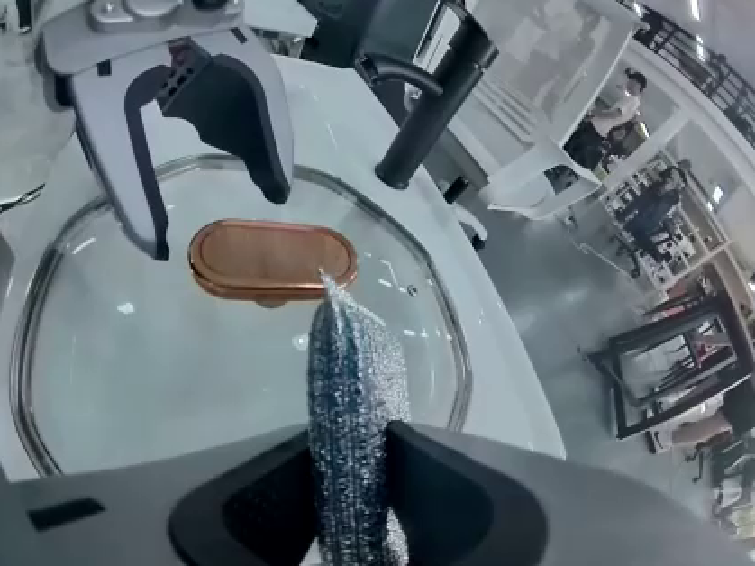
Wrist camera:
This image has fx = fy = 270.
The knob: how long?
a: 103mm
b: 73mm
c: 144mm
b: 73mm
